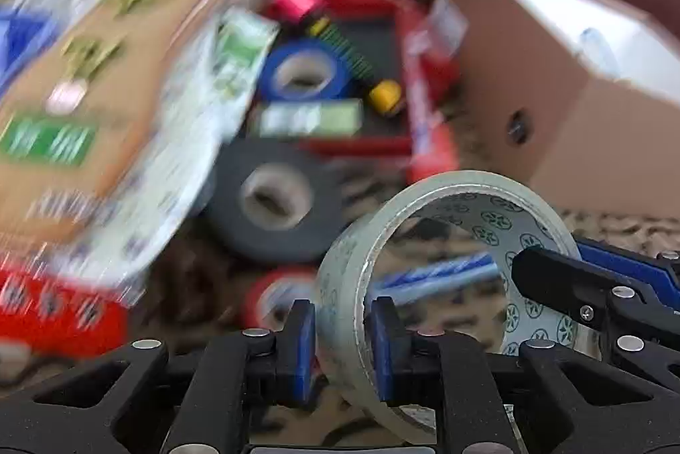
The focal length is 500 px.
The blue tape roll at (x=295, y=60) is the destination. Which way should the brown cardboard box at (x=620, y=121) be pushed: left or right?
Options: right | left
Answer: left
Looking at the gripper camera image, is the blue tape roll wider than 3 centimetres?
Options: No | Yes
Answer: Yes
